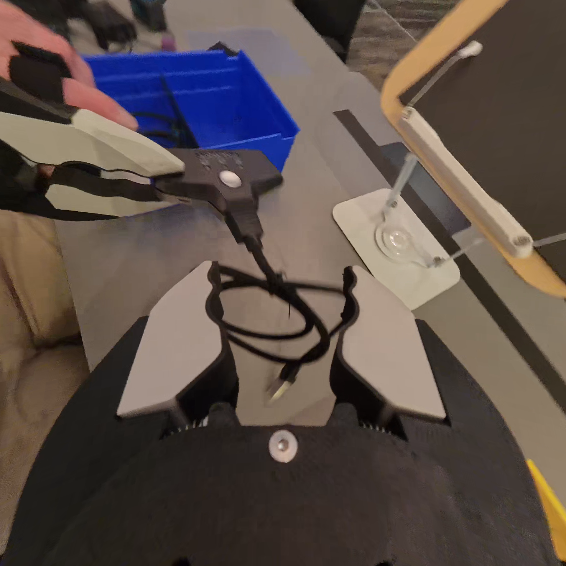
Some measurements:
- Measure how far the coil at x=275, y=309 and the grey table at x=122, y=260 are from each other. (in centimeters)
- 22.6 cm
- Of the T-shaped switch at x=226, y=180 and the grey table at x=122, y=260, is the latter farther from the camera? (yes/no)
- Yes
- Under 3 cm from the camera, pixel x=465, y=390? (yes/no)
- No
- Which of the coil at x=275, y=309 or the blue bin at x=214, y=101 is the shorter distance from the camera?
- The coil
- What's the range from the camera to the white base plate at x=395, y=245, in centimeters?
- 42.1 cm
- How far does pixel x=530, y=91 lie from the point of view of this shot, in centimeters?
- 24.4 cm
